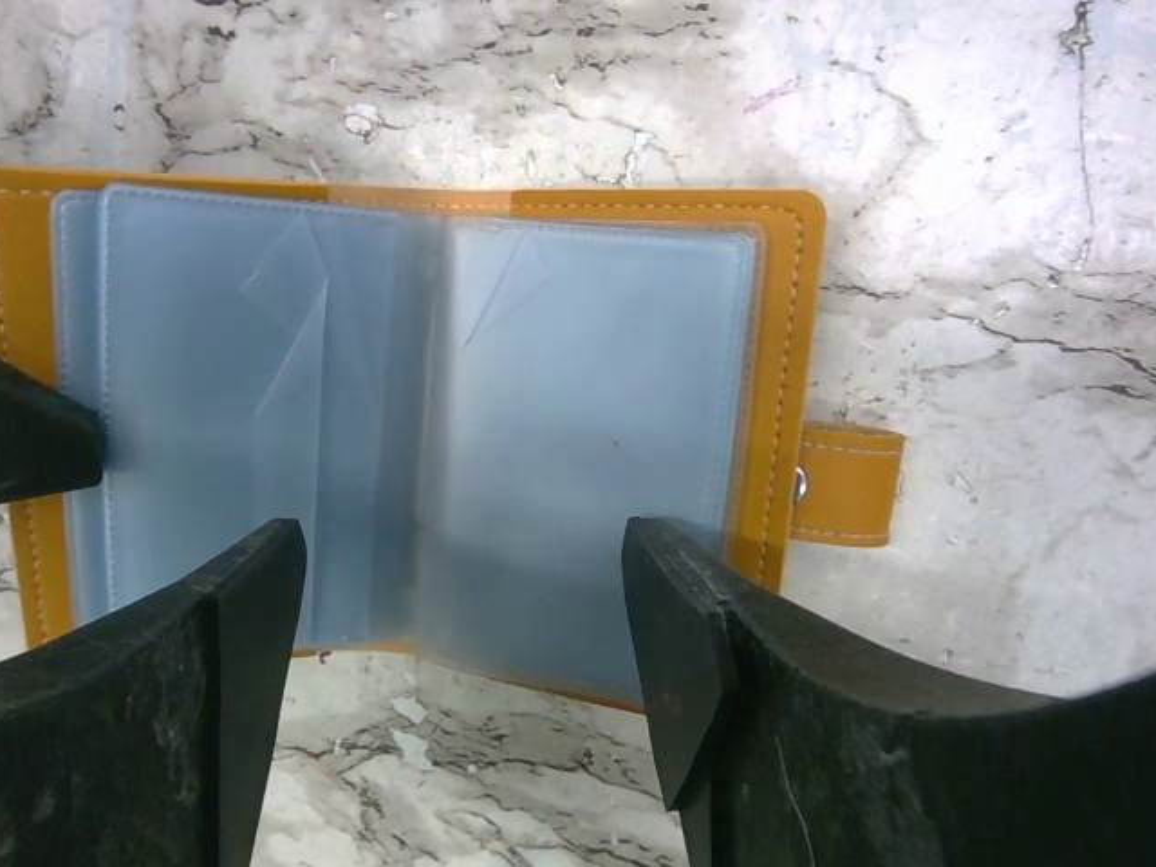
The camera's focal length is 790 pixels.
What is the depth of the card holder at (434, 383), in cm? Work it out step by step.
Physical size: about 11.7 cm
Edges: (105, 422), (730, 471)
Apparent size = sqrt((730 - 105)^2 + (471 - 422)^2) = 627 px
Depth = focal length * physical size / apparent size = 790 * 11.7 / 627 = 14.7 cm
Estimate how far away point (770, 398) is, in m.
0.14
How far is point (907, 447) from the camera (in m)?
0.15
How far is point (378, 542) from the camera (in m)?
0.17
